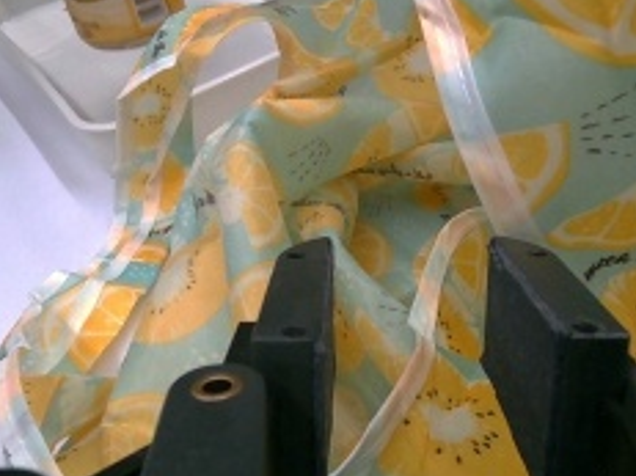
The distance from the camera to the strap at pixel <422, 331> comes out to 16.0 cm.
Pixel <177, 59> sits 25.5 cm from the camera.
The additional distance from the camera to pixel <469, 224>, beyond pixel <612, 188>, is 6.6 cm.
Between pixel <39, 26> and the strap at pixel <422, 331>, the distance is 47.8 cm.
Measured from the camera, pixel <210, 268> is 18.1 cm away.
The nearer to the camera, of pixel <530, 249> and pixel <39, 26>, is pixel <530, 249>.
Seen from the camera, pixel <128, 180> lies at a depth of 29.7 cm.
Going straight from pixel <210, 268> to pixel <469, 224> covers 8.3 cm.
